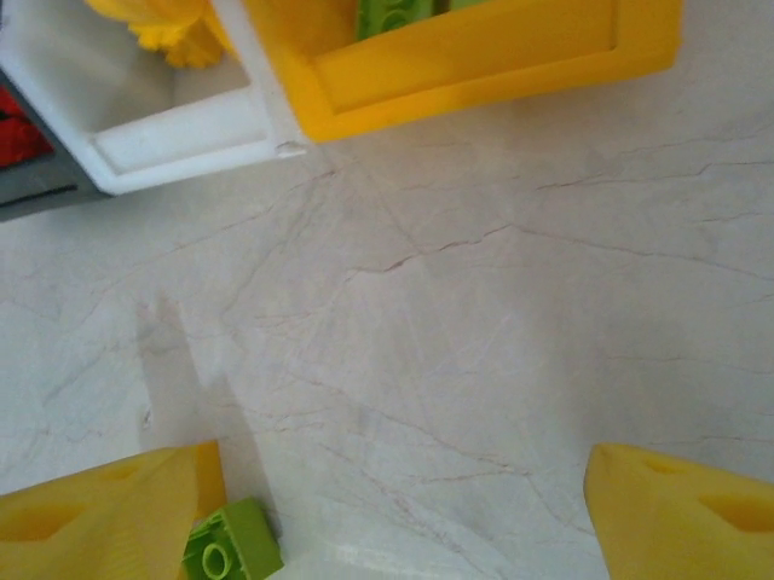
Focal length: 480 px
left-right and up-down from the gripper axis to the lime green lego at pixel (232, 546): left: 6cm, down: 10cm
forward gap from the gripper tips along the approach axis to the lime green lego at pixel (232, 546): 6cm
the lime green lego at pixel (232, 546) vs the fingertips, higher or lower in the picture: lower
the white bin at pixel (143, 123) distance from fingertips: 18cm
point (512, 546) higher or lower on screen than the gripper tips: lower
